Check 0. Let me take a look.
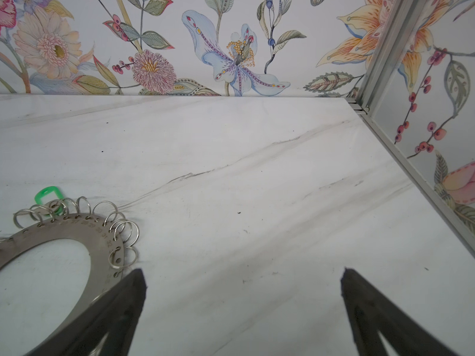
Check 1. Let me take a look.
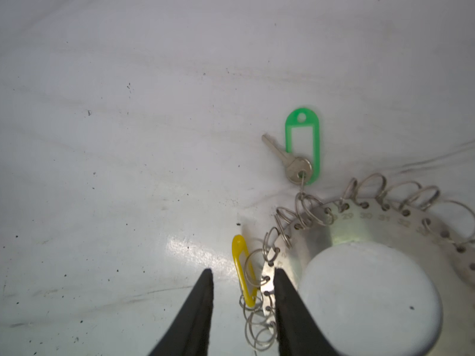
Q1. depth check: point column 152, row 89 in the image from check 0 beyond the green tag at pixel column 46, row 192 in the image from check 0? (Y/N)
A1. Y

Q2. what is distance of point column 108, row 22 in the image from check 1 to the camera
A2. Looks like 16.6cm.

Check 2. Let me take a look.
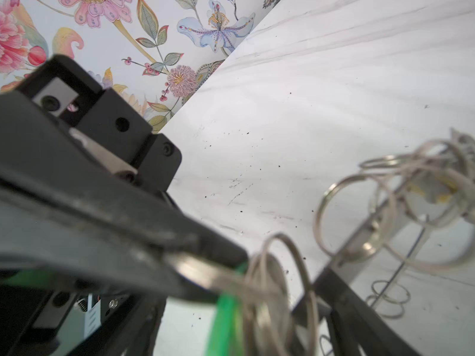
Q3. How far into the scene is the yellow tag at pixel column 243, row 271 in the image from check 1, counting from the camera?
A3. About 15.3cm from the camera.

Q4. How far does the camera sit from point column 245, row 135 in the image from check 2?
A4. It's about 35.6cm away.

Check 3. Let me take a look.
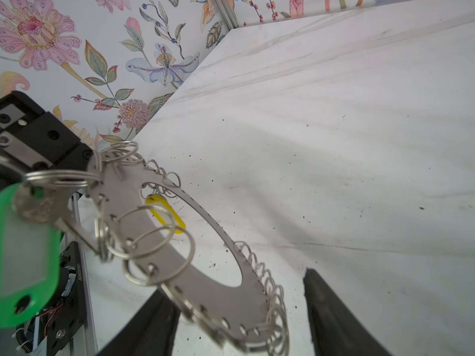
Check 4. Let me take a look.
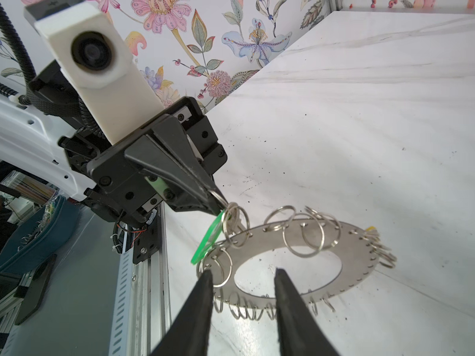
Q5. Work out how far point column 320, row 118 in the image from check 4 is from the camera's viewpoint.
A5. Estimated at 38.8cm.

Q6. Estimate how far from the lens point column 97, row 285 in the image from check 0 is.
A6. It's roughly 17.4cm from the lens.

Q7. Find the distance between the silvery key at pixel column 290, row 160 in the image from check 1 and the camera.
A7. Somewhere near 14.0cm.

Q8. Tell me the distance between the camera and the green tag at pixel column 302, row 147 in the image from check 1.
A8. I'd say 13.6cm.

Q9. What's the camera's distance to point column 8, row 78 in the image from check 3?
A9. 45.9cm or so.

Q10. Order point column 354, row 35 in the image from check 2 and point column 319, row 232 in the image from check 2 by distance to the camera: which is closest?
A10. The nearer one is point column 319, row 232 in the image from check 2.

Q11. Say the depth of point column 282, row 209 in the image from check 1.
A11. I'd estimate 14.6cm.

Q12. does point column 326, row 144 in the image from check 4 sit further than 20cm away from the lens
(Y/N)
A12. Y

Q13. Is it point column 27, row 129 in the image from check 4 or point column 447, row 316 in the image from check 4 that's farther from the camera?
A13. Looks like point column 27, row 129 in the image from check 4.

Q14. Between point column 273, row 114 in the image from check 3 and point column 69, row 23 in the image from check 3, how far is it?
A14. Close to 55.6cm.

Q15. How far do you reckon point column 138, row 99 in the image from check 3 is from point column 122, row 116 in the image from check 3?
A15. I get 7.0cm.

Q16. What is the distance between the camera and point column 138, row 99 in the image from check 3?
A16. It's about 63.3cm away.

